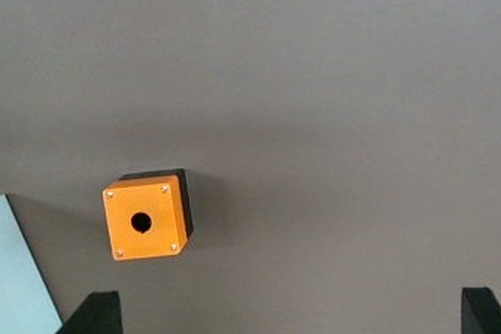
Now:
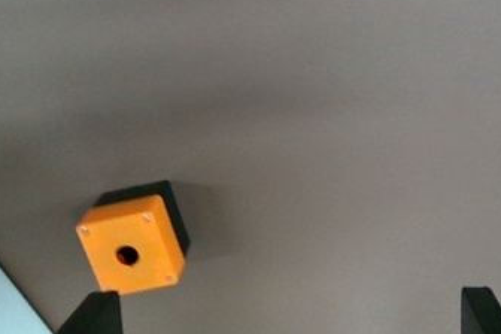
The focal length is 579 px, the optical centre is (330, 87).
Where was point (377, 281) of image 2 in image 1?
[355, 287]
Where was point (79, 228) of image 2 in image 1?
[105, 193]
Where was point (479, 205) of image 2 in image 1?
[451, 223]
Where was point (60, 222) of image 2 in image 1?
[83, 197]
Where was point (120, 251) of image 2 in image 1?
[135, 217]
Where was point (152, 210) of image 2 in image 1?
[169, 184]
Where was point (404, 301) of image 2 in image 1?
[377, 312]
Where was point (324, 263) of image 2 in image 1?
[309, 264]
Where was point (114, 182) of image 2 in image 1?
[137, 165]
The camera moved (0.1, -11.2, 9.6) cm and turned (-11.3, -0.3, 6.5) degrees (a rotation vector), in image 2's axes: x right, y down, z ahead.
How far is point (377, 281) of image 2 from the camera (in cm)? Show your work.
In image 1: (355, 287)
Lens distortion: small
With the camera's turn undone = (355, 287) rotated by (11.3, 0.3, -6.5) degrees = (372, 162)
Shift in y = 162 - 281 = -119 px
Pixels from centre = 162 - 87 = 75 px
Depth = (focal length * move down - pixels from centre * move ahead) / shift = (579 * (-11.2) - 75 * 9.6) / (-119) = (-6484.8 - 720) / (-119) = -7204.8 / (-119) = 60.5 cm
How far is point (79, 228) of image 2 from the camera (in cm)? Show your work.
In image 1: (105, 193)
Lens distortion: small
With the camera's turn undone = (105, 193) rotated by (11.3, 0.3, -6.5) degrees = (120, 102)
Shift in y = 102 - 228 = -126 px
Pixels from centre = 102 - 87 = 15 px
Depth = (focal length * move down - pixels from centre * move ahead) / shift = (579 * (-11.2) - 15 * 9.6) / (-126) = (-6484.8 - 144) / (-126) = -6628.8 / (-126) = 52.6 cm
